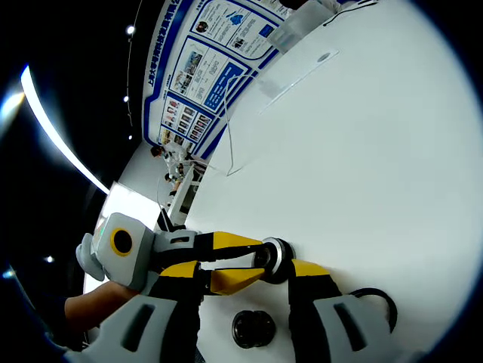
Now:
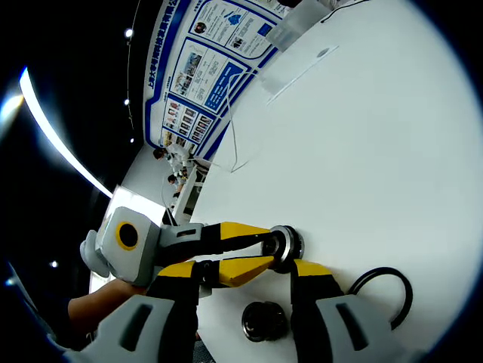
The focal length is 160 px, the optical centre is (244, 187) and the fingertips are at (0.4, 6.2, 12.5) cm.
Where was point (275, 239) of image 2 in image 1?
[266, 251]
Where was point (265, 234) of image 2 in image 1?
[257, 245]
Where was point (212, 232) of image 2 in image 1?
[205, 241]
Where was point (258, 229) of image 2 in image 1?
[250, 240]
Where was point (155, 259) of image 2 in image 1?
[149, 264]
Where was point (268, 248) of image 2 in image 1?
[259, 259]
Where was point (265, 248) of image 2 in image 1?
[256, 259]
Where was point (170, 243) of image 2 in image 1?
[164, 249]
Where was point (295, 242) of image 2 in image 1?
[286, 255]
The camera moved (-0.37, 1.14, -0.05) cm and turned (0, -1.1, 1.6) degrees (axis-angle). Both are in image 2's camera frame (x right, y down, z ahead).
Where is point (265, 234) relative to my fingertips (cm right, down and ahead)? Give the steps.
Same point in image 1: (257, 245)
Lens distortion: too large to triangulate
Depth by eye: about 13.8 cm
Right of the camera: about 1.9 cm
Down from the camera: about 4.2 cm
From the fingertips = (right, down, depth) - fingertips = (1.9, 4.2, 13.8) - (0.4, 6.2, 12.5) = (1.5, -2.0, 1.3) cm
Between the fingers? no
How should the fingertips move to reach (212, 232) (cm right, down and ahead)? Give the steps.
Same point in image 1: (205, 241)
Lens distortion: too large to triangulate
Depth by eye: about 14.8 cm
Right of the camera: about -3.1 cm
Down from the camera: about 4.4 cm
From the fingertips = (right, down, depth) - fingertips = (-3.1, 4.4, 14.8) - (0.4, 6.2, 12.5) = (-3.5, -1.8, 2.3) cm
Between the fingers? no
